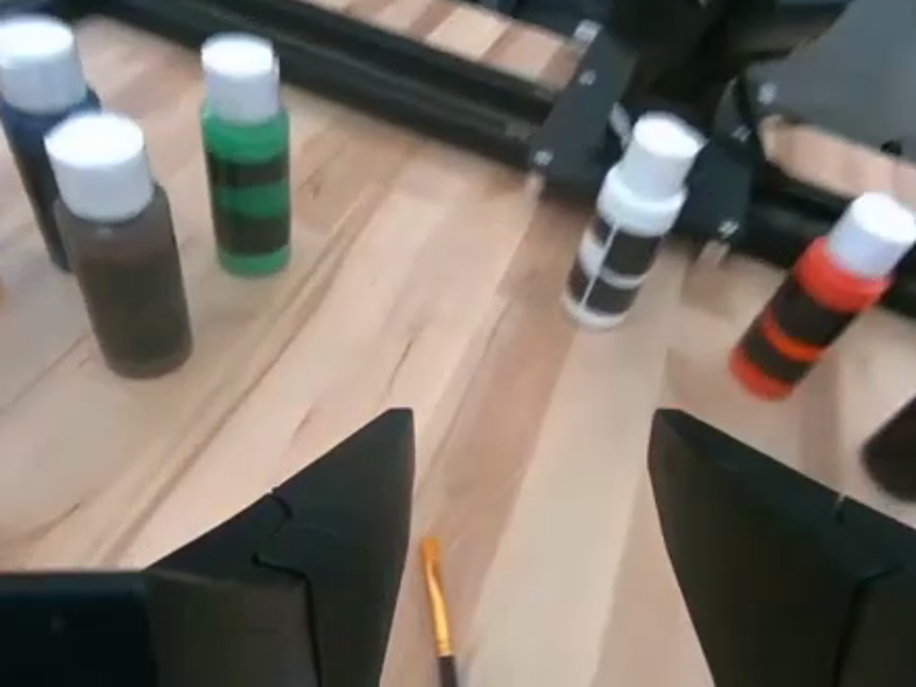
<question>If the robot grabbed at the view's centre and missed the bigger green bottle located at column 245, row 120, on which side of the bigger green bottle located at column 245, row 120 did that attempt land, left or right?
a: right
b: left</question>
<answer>a: right</answer>
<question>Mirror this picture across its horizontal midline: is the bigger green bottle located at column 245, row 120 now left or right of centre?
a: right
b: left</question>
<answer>b: left</answer>
